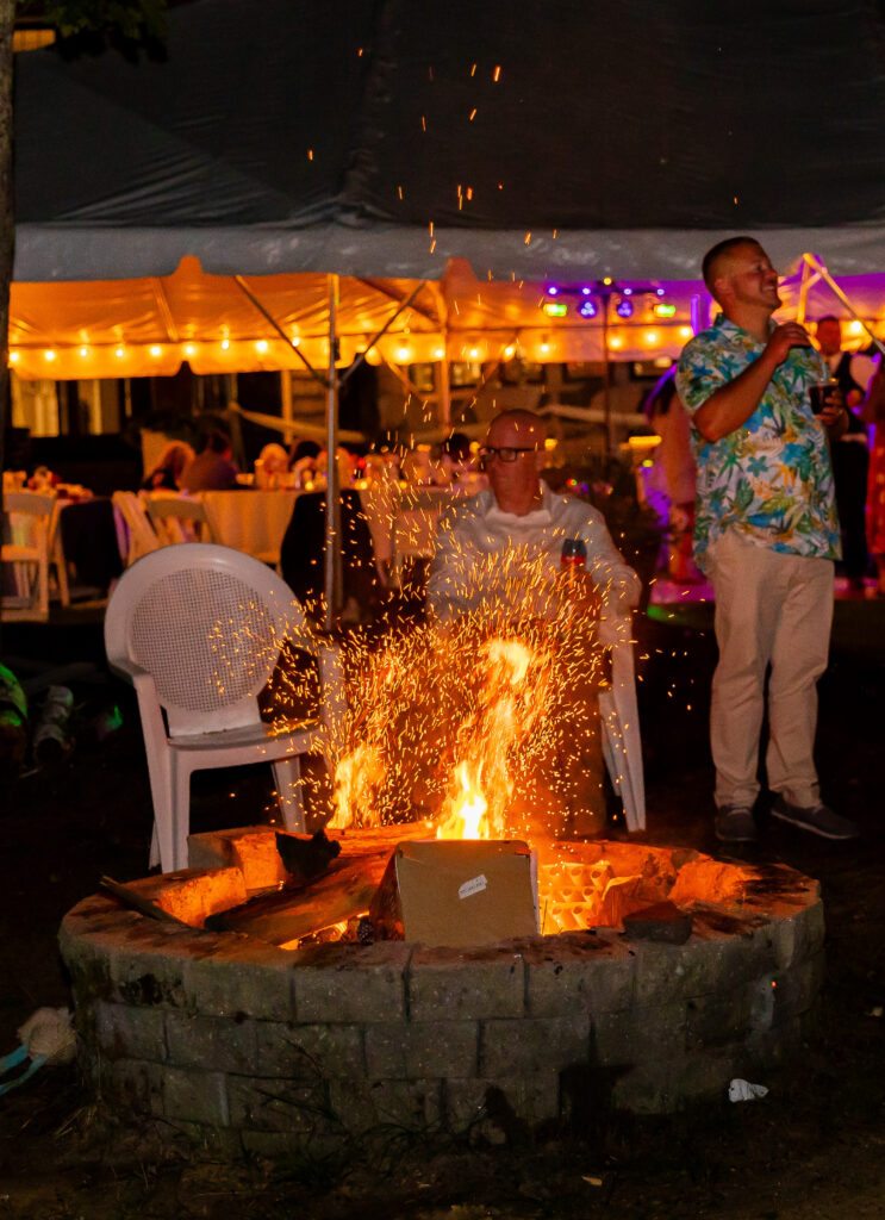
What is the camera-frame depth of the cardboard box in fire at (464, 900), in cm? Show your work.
Opposite edges: (373, 898), (538, 897)
Real size parallel to the image plane ≈ 38.9 cm
Size in the image = √((538 − 373)² + (898 − 897)²) = 165 px
Focal length ≈ 1550 px
Depth = focal length × real size ÷ size in the image = 1550 × 38.9 ÷ 165 = 365.4 cm
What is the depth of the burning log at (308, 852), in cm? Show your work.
Opposite edges: (277, 850), (340, 850)
Real size parallel to the image plane ≈ 17.1 cm
Size in the image = 340 − 277 = 63 px
Depth = focal length × real size ÷ size in the image = 1550 × 17.1 ÷ 63 = 420.7 cm
